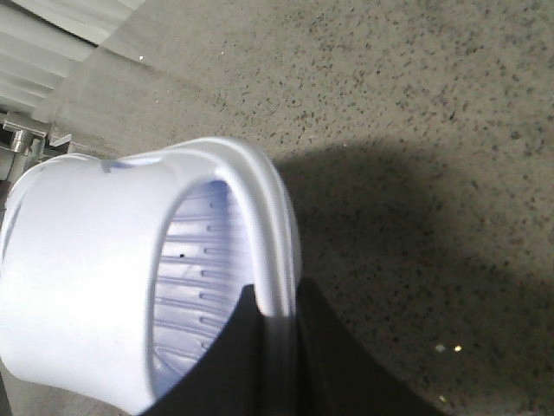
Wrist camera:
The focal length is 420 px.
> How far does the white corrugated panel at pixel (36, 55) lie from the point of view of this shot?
96.3 cm.
